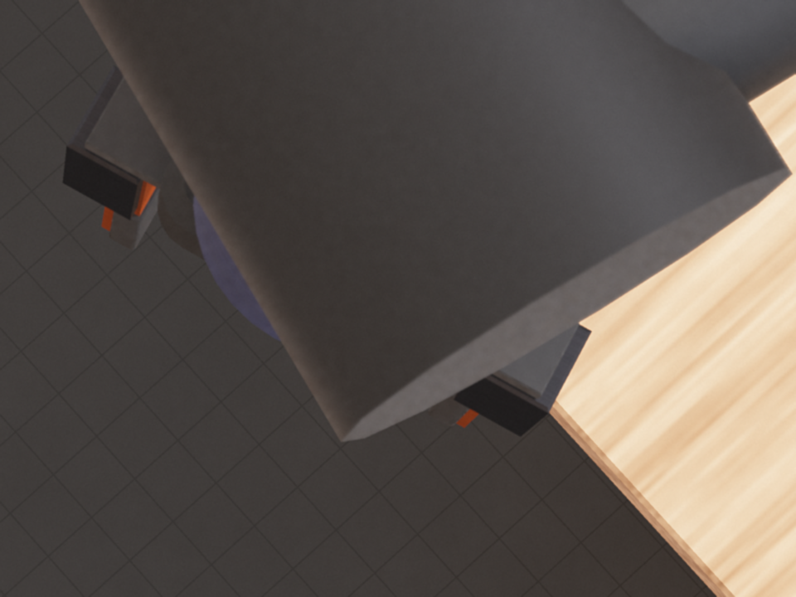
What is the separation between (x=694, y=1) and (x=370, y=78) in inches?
2.46

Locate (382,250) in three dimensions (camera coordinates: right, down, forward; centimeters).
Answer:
(-0.3, -0.9, 55.3)

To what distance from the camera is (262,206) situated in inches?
22.37

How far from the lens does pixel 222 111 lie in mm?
567

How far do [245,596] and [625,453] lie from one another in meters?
0.830

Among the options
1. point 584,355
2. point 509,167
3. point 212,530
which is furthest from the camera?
point 212,530

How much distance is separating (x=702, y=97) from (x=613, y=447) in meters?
0.509

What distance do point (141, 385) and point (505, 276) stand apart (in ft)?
4.439

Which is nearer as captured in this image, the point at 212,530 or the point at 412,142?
the point at 412,142

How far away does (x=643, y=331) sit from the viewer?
1072 mm

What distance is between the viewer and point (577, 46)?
21.81 inches

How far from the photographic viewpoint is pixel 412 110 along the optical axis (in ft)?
1.797

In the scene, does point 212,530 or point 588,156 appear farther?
point 212,530

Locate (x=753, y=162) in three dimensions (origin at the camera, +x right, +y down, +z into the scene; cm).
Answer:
(6.5, -2.5, 56.7)

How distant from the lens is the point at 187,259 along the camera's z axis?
6.216ft

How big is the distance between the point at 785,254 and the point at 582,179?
539mm

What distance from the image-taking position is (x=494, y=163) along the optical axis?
0.547m

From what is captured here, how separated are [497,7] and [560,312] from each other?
7.0 cm

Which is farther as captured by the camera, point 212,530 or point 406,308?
point 212,530

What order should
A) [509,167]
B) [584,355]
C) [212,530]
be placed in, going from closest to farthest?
[509,167]
[584,355]
[212,530]

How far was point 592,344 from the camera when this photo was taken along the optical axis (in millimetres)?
1072

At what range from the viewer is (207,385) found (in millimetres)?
1885

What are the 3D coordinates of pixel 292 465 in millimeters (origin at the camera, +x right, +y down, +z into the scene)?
(-64, 101, 1879)
